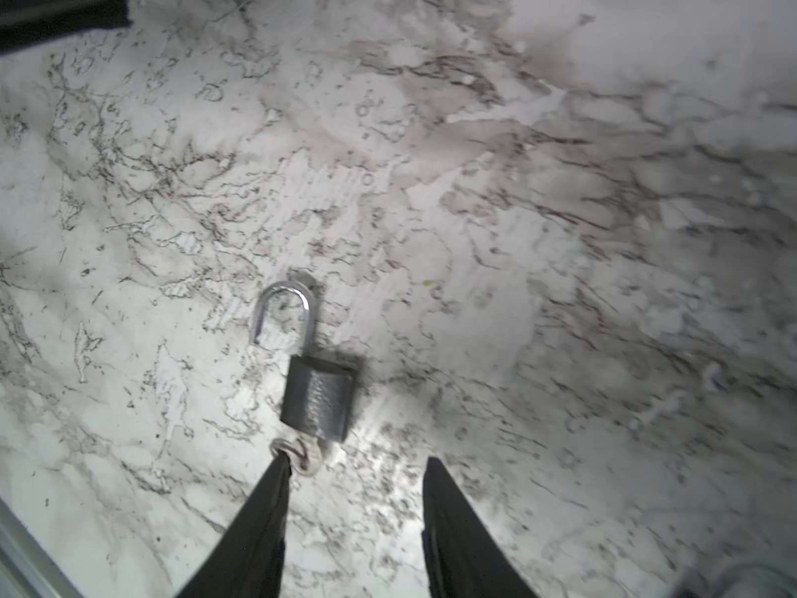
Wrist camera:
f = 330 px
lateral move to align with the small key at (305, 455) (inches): left 1
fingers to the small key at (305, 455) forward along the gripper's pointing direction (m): 0.04
